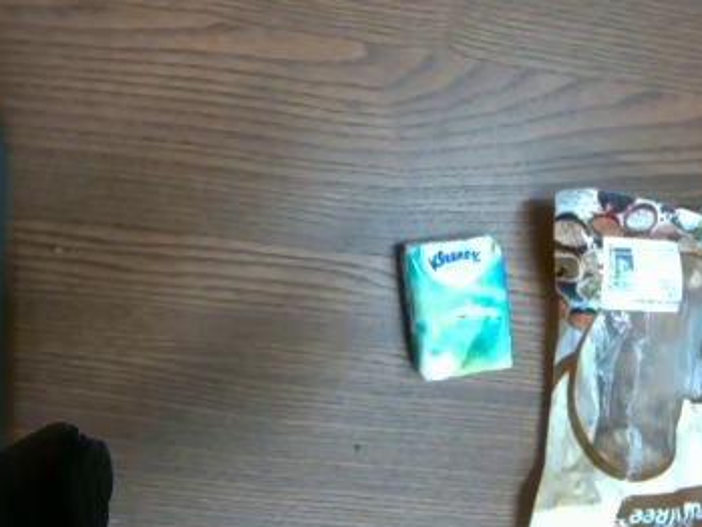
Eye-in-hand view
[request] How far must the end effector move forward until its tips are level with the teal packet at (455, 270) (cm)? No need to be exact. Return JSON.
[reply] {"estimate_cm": 24}
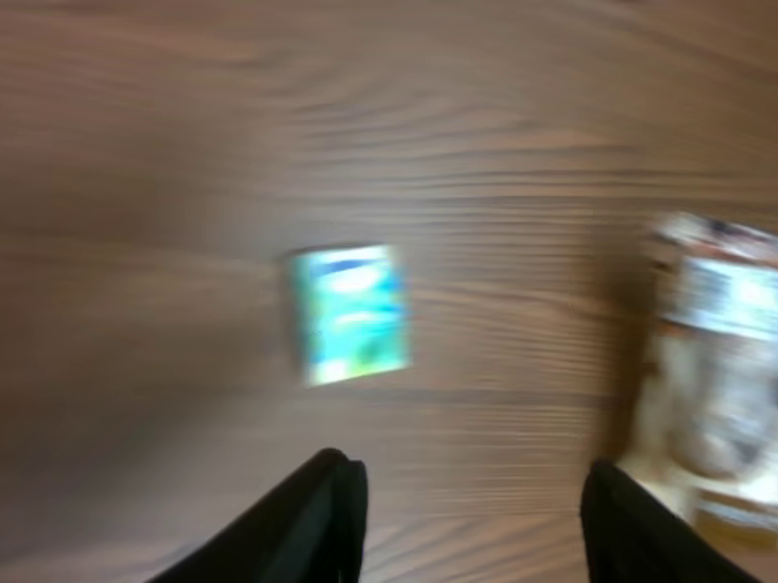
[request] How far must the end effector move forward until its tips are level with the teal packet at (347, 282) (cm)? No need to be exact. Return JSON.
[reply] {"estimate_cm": 20}
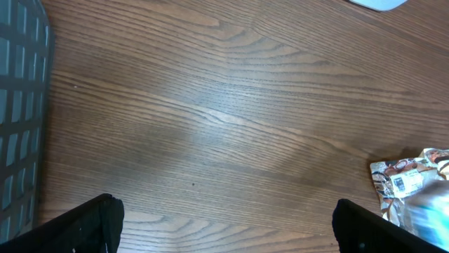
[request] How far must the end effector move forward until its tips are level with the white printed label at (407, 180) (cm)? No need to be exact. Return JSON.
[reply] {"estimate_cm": 23}
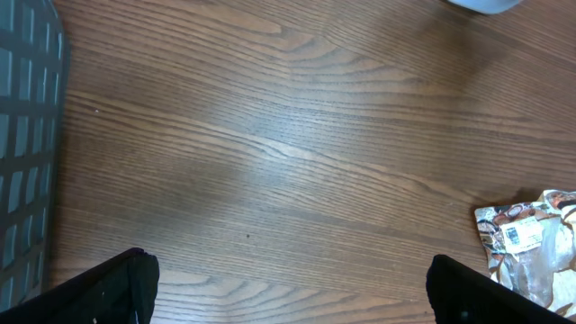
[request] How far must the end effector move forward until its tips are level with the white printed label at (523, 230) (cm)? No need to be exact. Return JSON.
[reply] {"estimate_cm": 23}
